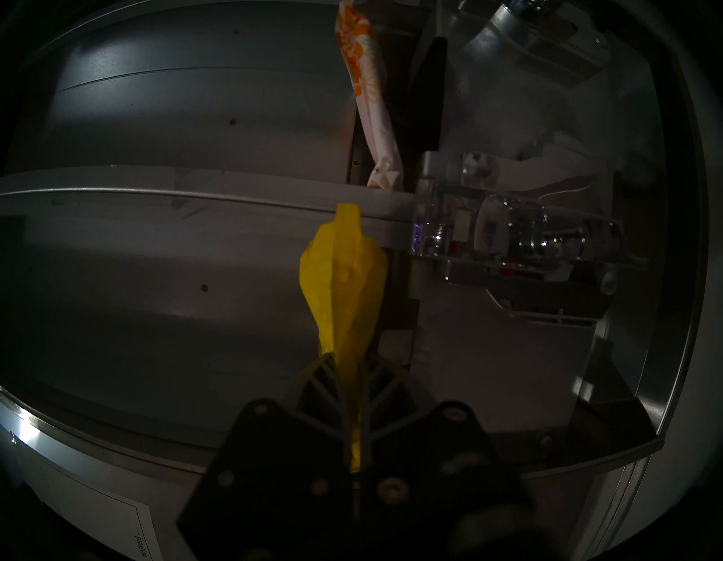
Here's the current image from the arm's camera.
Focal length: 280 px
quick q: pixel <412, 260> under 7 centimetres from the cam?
No.

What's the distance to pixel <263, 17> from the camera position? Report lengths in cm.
17 centimetres.

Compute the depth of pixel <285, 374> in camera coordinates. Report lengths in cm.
20 centimetres.

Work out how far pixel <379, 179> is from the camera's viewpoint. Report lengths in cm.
11 centimetres.

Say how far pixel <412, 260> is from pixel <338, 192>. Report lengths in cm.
4 centimetres.

